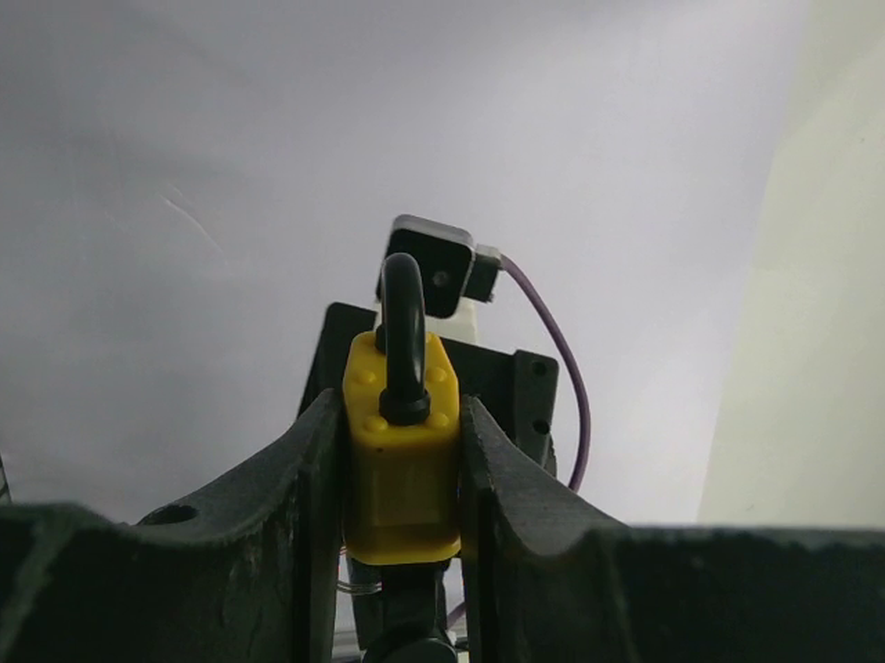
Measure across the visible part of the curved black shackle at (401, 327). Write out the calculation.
Actual size ≈ 3.9 cm
Endpoints: (398, 253), (405, 424)
Size in the image = sqrt((405 - 398)^2 + (424 - 253)^2) = 171 px
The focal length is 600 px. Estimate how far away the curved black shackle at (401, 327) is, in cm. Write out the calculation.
Depth = focal length * actual size / size in the image = 600 * 3.9 / 171 = 13.7 cm
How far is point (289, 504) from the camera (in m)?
0.083
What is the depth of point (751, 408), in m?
0.956
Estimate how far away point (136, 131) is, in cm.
53.6
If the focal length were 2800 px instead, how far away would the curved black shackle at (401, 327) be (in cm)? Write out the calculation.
Depth = focal length * actual size / size in the image = 2800 * 3.9 / 171 = 63.9 cm
